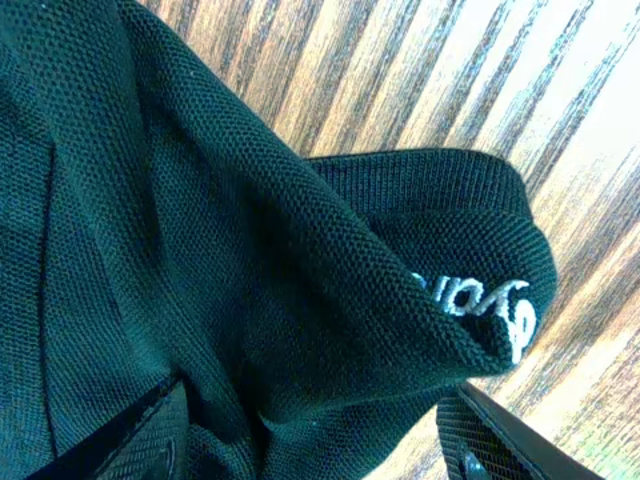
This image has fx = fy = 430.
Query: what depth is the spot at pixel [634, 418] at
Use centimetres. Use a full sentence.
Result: The range from the camera to the spot at pixel [634, 418] is 11.2 cm.
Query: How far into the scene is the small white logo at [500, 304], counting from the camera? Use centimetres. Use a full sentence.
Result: The estimated depth of the small white logo at [500, 304] from the camera is 6.9 cm.
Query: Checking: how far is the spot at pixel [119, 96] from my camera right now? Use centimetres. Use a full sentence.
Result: The spot at pixel [119, 96] has a depth from the camera of 6.9 cm.
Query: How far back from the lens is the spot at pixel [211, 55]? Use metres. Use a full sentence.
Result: In this image, the depth of the spot at pixel [211, 55] is roughly 0.080 m.
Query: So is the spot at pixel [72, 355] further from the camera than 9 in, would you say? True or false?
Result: false
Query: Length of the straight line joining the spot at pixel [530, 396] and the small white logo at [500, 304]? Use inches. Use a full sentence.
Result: Measured point to point, the spot at pixel [530, 396] and the small white logo at [500, 304] are 2.2 in apart.
